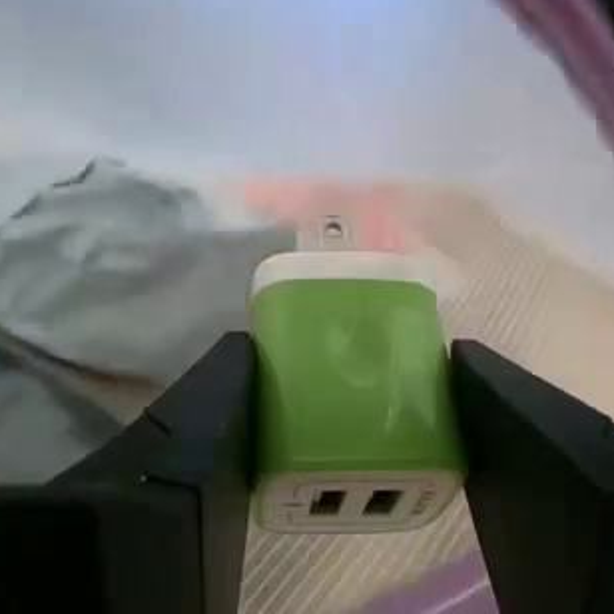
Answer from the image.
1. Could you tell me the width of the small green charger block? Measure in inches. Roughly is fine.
1 inch
